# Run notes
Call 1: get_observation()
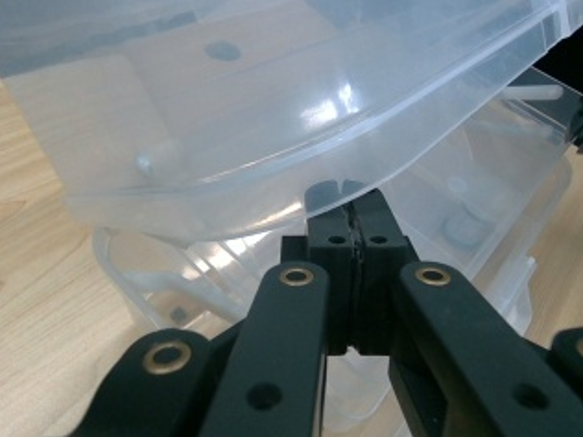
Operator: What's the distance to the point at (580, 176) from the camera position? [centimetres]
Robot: 47.4 cm
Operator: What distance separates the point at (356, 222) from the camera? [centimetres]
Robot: 9.9 cm
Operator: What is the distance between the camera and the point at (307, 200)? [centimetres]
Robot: 10.3 cm
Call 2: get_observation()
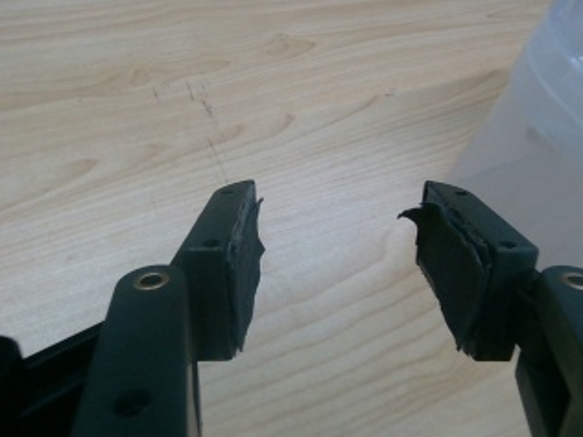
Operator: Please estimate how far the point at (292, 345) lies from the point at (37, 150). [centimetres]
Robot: 17.2 cm
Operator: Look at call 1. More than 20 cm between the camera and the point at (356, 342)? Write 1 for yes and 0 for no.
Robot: 0
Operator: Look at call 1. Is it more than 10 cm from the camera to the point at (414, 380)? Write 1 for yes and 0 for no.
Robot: 0
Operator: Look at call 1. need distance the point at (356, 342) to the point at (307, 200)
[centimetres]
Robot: 3.7 cm
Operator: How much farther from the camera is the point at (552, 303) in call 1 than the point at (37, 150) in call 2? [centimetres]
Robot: 12.4 cm
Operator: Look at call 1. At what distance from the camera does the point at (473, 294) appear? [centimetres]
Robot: 7.0 cm
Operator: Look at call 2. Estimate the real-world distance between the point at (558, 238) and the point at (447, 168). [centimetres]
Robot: 9.7 cm
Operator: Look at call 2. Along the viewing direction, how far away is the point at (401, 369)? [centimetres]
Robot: 18.2 cm
